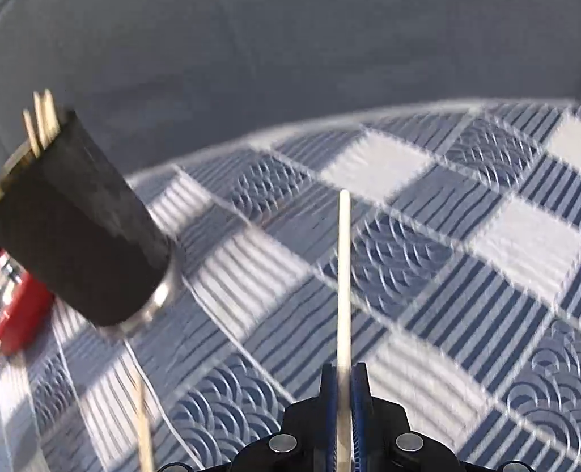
- the point at (440, 135) distance to camera: 295 millimeters
- the point at (348, 123) depth value: 347 millimeters
- the point at (186, 75) depth (from camera): 325 millimeters
- the point at (104, 456)-to-point at (410, 113) depth gap: 128 millimeters
- the point at (196, 405) vs the point at (190, 307) nearer: the point at (196, 405)
